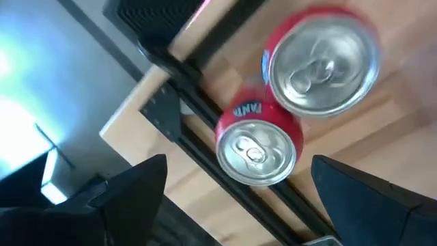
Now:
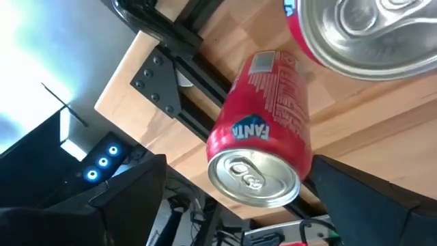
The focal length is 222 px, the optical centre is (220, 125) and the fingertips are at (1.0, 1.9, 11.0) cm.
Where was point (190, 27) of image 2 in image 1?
[193, 65]
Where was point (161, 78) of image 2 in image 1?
[166, 106]
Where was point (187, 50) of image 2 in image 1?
[190, 82]
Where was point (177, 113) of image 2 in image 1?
[177, 137]
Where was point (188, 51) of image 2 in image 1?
[190, 83]
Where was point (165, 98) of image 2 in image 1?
[168, 123]
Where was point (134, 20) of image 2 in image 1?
[153, 58]
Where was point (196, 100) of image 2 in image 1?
[193, 127]
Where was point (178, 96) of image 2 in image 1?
[179, 122]
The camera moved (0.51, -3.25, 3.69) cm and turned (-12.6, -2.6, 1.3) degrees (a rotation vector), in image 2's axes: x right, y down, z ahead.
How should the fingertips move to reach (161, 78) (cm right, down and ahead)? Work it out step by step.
Match in image 1: (166, 106)
Lens distortion: small
Without the rotation = (166, 106) rotated by (12.6, 2.6, -1.3) degrees = (173, 57)
Parallax in y = 57 − 78 = -21 px
Pixels from centre = 57 − 125 = -68 px
Depth = (focal length × move down − pixels from centre × move ahead) / parallax = (222 × (-3.25) − (-68) × 3.69) / (-21) = (-721.5 − (-250.92)) / (-21) = -470.58 / (-21) = 22.4 cm
Right of the camera = (x − centre x) × depth / focal length = (161 − 220) × 22.4 / 222 = -6.0 cm
Down from the camera = (y − centre y) × depth / focal length = (78 − 125) × 22.4 / 222 = -4.7 cm
From the fingertips = (right, down, depth) − fingertips = (-6.0, -4.7, 22.4) − (1.0, 1.9, 11.0) = (-7.0, -6.6, 11.4) cm
Would the fingertips close on that exact spot? no
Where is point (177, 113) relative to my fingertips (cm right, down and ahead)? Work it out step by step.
Match in image 1: (177, 137)
Lens distortion: small
Without the rotation = (177, 137) rotated by (12.6, 2.6, -1.3) degrees = (187, 89)
Parallax in y = 89 − 113 = -24 px
Pixels from centre = 89 − 125 = -36 px
Depth = (focal length × move down − pixels from centre × move ahead) / parallax = (222 × (-3.25) − (-36) × 3.69) / (-24) = (-721.5 − (-132.84)) / (-24) = -588.66 / (-24) = 24.5 cm
Right of the camera = (x − centre x) × depth / focal length = (177 − 220) × 24.5 / 222 = -4.7 cm
Down from the camera = (y − centre y) × depth / focal length = (113 − 125) × 24.5 / 222 = -1.3 cm
From the fingertips = (right, down, depth) − fingertips = (-4.7, -1.3, 24.5) − (1.0, 1.9, 11.0) = (-5.7, -3.2, 13.5) cm
Would the fingertips close on that exact spot? no
